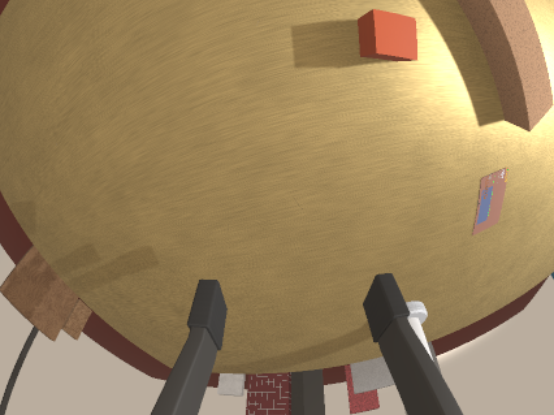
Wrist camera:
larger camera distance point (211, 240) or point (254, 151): Point (211, 240).
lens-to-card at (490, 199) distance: 0.18 m.
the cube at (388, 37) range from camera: 0.09 m.
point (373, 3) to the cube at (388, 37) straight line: 0.04 m.
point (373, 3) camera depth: 0.10 m.
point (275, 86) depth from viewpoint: 0.14 m.
